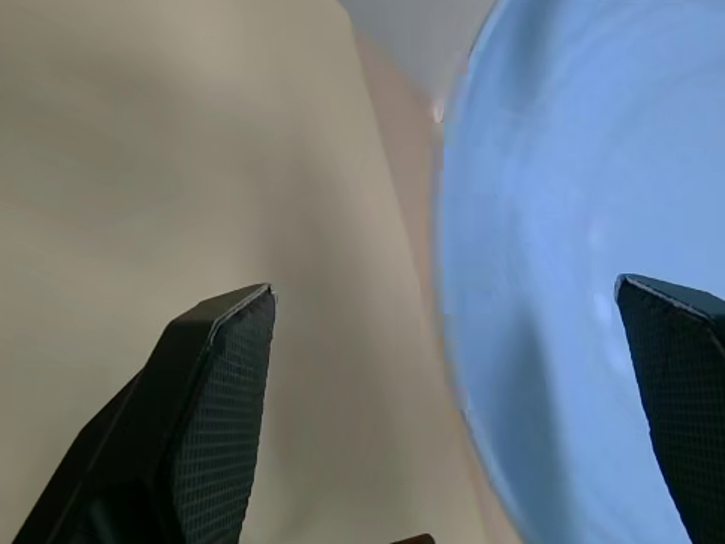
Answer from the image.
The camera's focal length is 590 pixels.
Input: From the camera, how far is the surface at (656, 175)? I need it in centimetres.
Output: 13.8 cm, roughly.
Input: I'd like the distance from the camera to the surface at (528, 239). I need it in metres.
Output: That's 0.125 m.
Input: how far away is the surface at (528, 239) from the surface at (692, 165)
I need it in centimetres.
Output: approx 5.1 cm
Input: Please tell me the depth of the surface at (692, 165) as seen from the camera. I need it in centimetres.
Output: Its depth is about 13.9 cm.
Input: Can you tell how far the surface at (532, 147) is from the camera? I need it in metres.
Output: The camera is 0.130 m from the surface at (532, 147).
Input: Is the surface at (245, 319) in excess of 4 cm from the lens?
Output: yes
